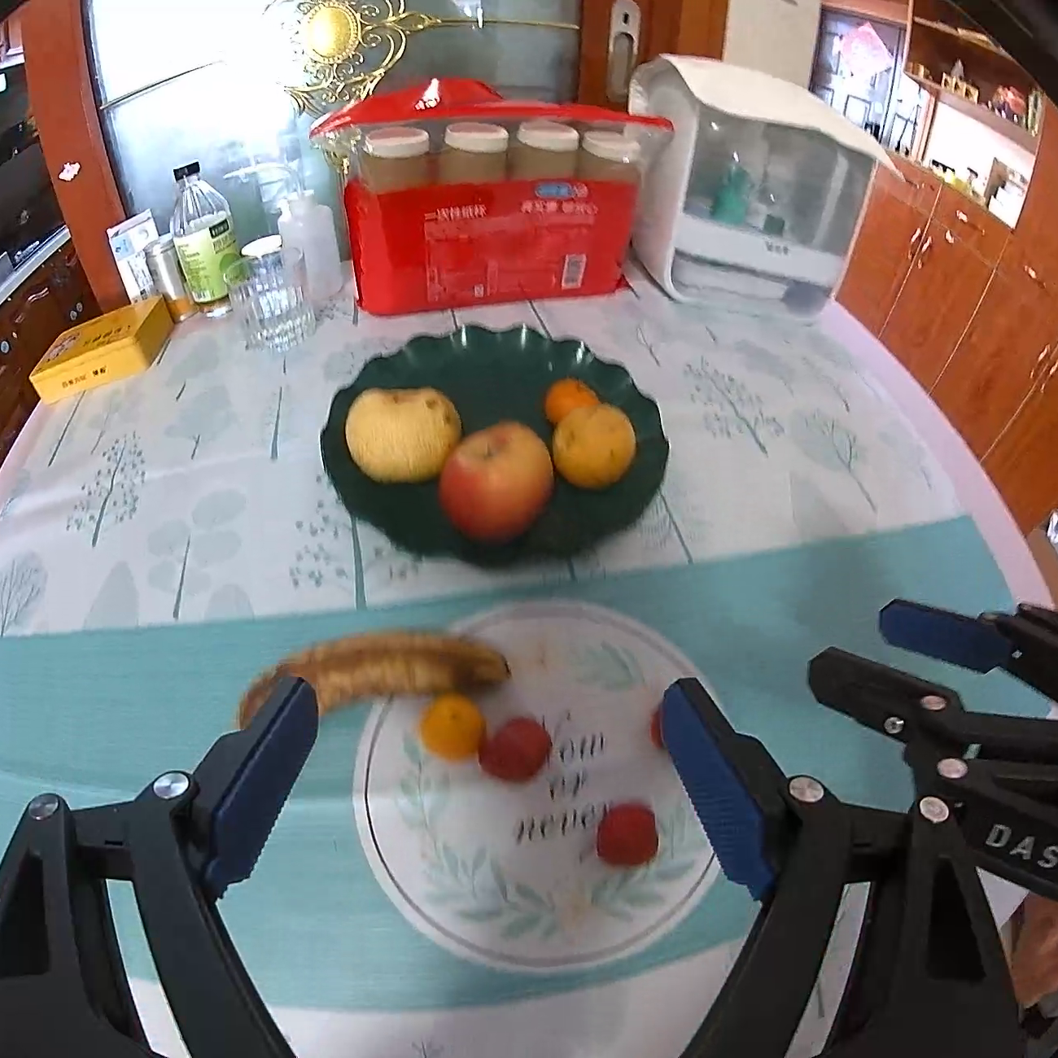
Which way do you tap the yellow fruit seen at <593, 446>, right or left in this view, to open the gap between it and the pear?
right
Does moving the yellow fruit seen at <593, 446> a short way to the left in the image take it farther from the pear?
no
